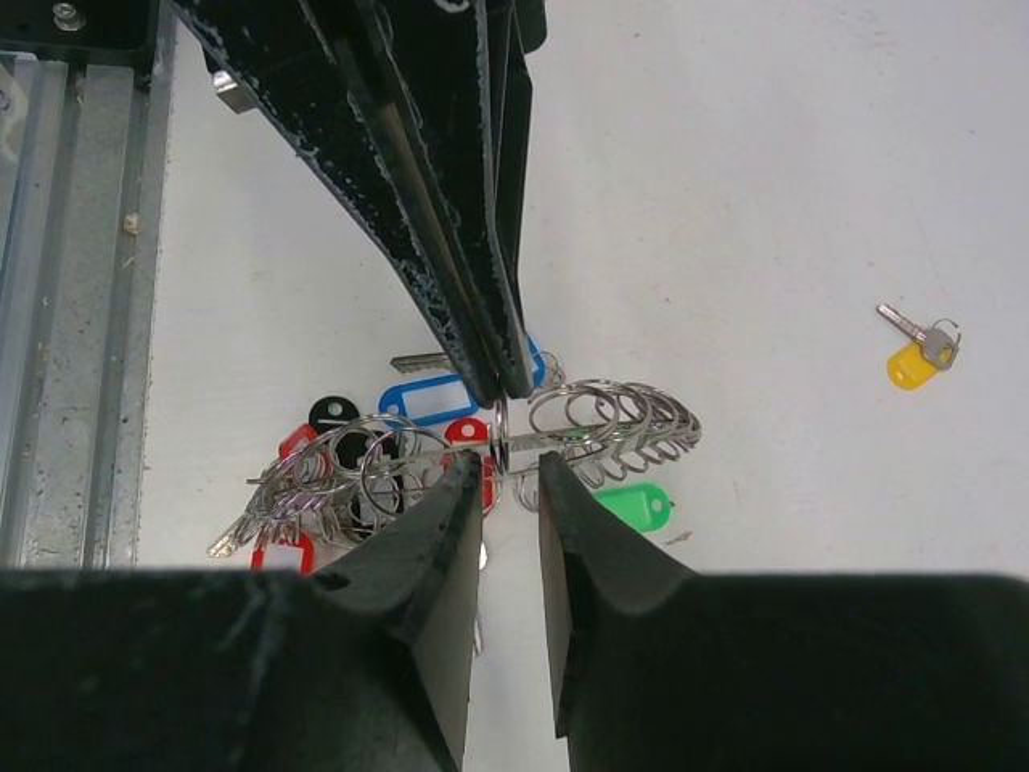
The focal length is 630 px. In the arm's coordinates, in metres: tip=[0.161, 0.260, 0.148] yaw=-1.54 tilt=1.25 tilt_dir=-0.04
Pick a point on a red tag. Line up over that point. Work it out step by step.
Red tag: pixel (467, 430)
Going straight down, the gripper lands at: (449, 539)
Gap right in the image ≈ 0.006 m
Gap up in the image ≈ 0.049 m
Image right, in the arm's axes = (cos(yaw), sin(yaw)) = (cos(-1.54), sin(-1.54)) = (0.031, -1.000)
Image up, in the arm's axes = (-sin(yaw), cos(yaw)) = (1.000, 0.031)
Move = gap right * image right + gap up * image up = 0.006 * (0.031, -1.000) + 0.049 * (1.000, 0.031) = (0.049, -0.004) m
Target = tip + move = (0.161, 0.260) + (0.049, -0.004) = (0.210, 0.256) m
Distance to move = sqrt(0.049^2 + (-0.004)^2) = 0.049 m
Lined up before moving (within 0.02 m)? 0.049 >= 0.02, so no
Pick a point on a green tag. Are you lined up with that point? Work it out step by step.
Green tag: pixel (640, 505)
Going straight down, the gripper lands at: (449, 539)
Gap right in the image ≈ 0.089 m
Gap up in the image ≈ 0.018 m
Image right, in the arm's axes = (cos(yaw), sin(yaw)) = (cos(-1.54), sin(-1.54)) = (0.031, -1.000)
Image up, in the arm's axes = (-sin(yaw), cos(yaw)) = (1.000, 0.031)
Move = gap right * image right + gap up * image up = 0.089 * (0.031, -1.000) + 0.018 * (1.000, 0.031) = (0.021, -0.088) m
Target = tip + move = (0.161, 0.260) + (0.021, -0.088) = (0.182, 0.172) m
Distance to move = sqrt(0.021^2 + (-0.088)^2) = 0.090 m
Lined up (within 0.02 m)? 0.090 >= 0.02, so no
